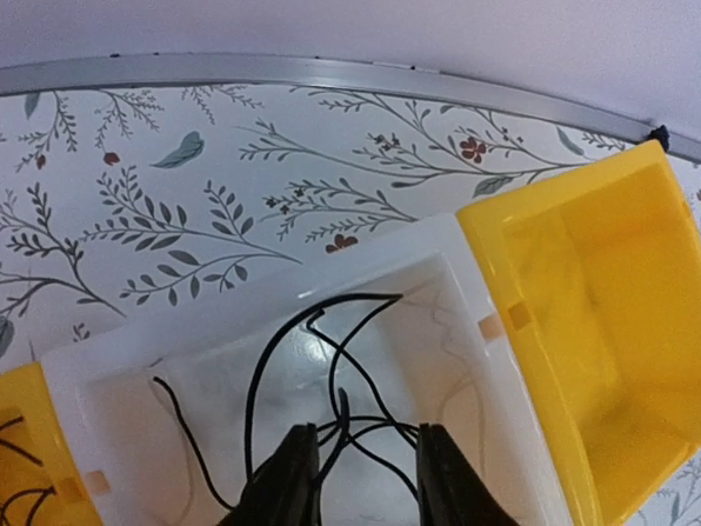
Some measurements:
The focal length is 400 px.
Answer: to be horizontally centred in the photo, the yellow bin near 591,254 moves left.
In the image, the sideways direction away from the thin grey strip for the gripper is right.
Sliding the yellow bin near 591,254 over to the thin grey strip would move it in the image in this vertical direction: up.
